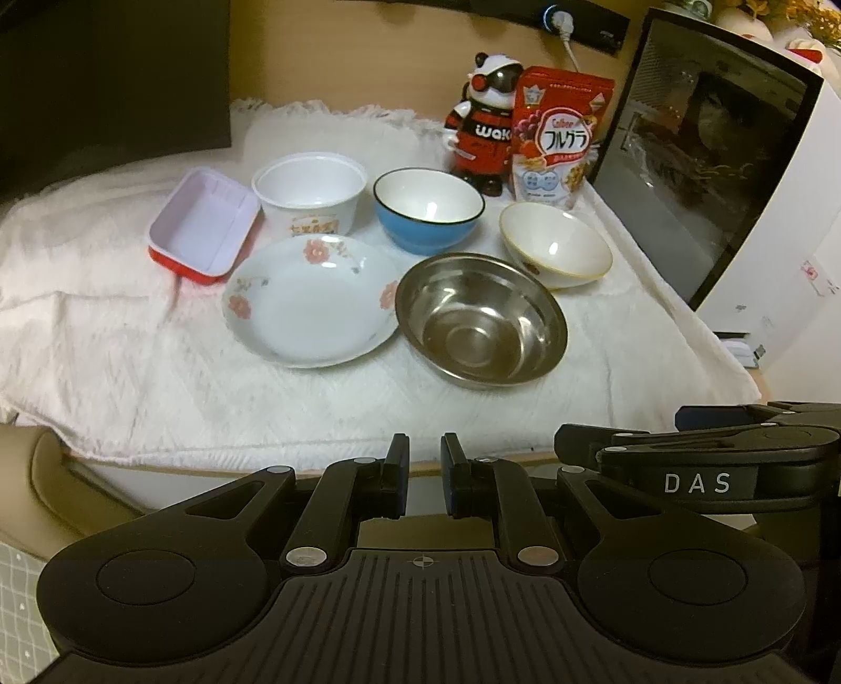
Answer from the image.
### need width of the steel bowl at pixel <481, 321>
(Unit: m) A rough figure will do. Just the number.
0.17

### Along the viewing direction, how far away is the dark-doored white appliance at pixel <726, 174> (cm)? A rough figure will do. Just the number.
36

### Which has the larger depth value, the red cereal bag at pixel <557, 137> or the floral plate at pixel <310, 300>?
red cereal bag

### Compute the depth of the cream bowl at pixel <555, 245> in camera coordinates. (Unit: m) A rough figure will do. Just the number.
0.51

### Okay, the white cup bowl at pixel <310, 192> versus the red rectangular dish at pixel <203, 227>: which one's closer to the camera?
red rectangular dish

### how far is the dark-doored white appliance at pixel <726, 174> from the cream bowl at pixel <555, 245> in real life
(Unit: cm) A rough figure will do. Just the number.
28

